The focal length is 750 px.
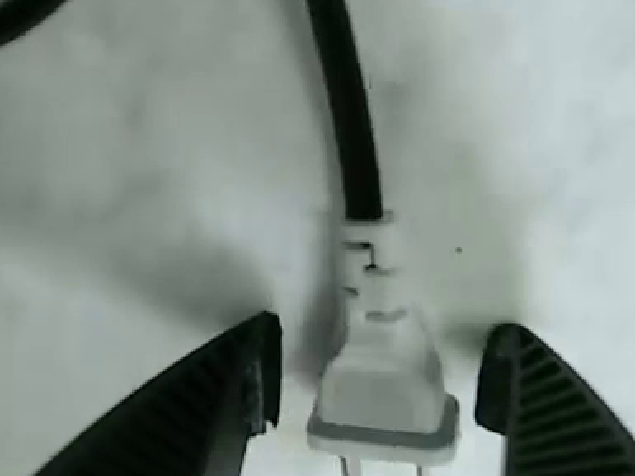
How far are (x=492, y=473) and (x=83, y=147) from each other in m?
0.090

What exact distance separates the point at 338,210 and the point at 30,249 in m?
0.048

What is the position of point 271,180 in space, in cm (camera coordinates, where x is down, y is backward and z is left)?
(-0.8, -10.6, 0.7)

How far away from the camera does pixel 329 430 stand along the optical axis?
11.9 centimetres

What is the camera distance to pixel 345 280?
0.113 metres

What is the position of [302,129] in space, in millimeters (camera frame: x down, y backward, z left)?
(-15, -102, 2)

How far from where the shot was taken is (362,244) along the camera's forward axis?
0.360ft

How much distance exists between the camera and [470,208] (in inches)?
4.21

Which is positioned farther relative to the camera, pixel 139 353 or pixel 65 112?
pixel 139 353

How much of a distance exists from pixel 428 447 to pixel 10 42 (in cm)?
8.2

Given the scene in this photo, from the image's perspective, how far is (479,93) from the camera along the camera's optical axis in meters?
0.098

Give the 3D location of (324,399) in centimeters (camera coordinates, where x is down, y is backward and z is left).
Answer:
(2.6, -11.9, -0.1)

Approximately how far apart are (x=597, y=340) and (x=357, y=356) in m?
0.038

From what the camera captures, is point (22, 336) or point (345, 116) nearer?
point (345, 116)

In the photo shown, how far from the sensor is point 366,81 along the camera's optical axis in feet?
0.321

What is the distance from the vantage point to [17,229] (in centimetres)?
11.3

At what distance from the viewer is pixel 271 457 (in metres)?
0.137

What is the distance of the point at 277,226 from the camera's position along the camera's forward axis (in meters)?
0.110

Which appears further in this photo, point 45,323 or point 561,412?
point 45,323

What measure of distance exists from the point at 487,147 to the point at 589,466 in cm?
4.3

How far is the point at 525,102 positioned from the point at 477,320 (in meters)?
0.036
